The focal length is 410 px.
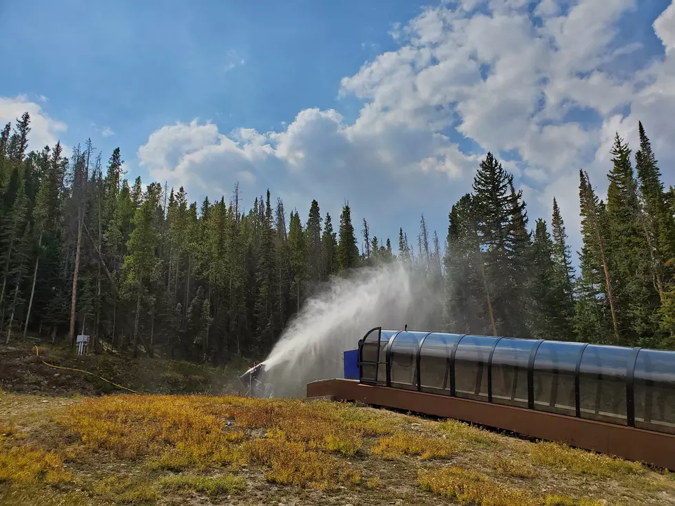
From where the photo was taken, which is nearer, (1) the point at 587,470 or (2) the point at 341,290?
(1) the point at 587,470

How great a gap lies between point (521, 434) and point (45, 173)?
85.4 metres

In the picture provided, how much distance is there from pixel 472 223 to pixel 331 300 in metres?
24.2

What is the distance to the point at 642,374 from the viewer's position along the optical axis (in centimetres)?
1357

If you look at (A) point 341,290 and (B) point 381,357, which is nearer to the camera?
(B) point 381,357

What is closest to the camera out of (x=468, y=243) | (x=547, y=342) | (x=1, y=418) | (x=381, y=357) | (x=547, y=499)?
(x=547, y=499)

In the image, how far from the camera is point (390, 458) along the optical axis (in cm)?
1206

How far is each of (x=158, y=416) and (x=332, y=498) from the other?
8.57m

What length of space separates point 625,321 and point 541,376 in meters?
38.7

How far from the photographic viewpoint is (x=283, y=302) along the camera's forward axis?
6894 cm

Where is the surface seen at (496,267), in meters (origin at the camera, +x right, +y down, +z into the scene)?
(17.63, 1.61, 45.31)

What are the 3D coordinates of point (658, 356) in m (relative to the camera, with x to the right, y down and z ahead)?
(10.76, 3.47, 13.69)

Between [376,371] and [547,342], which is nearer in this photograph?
[547,342]

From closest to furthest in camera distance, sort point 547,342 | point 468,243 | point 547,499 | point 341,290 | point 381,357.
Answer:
point 547,499, point 547,342, point 381,357, point 468,243, point 341,290

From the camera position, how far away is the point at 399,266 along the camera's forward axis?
212ft

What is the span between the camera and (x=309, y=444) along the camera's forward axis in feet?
41.7

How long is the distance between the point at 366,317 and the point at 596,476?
38.7 meters

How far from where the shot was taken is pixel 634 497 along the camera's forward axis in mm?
9836

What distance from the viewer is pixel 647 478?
11.3 meters

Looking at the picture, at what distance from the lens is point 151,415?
14555mm

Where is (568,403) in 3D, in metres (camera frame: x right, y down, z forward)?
(8.54, 5.55, 15.08)

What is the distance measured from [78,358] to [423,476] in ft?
124

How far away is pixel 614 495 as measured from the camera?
32.5 ft
